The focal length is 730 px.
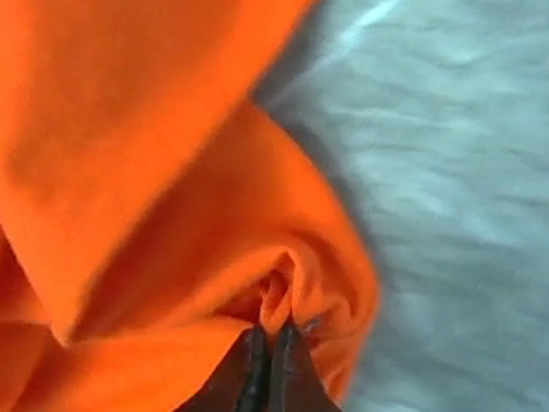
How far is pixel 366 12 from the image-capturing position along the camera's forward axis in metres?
0.139

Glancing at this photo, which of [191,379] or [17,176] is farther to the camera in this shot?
[191,379]

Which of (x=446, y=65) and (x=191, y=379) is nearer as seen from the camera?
(x=446, y=65)

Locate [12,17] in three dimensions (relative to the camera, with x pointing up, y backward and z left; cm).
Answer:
(3.1, -12.5, 4.4)

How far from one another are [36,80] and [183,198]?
0.119 ft

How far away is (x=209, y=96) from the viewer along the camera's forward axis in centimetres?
13.7

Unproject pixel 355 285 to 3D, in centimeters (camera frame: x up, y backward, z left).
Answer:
(-1.7, -15.3, -1.7)

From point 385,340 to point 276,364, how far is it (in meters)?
0.050

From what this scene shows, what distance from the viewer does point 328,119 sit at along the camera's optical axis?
0.149 meters

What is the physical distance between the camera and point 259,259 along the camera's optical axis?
147 mm

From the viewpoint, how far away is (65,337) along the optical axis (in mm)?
141

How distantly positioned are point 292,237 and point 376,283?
0.021 meters

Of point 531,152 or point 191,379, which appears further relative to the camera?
point 191,379

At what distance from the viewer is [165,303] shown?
15.1 cm

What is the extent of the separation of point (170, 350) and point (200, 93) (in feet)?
0.198

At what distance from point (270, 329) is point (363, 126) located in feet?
0.152

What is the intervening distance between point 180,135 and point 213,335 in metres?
0.047

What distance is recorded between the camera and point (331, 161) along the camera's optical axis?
0.152m

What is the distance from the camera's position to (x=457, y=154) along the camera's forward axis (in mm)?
144

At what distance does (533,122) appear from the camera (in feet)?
0.451

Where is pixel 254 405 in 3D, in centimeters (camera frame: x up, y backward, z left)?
(-2.9, -10.4, 0.3)
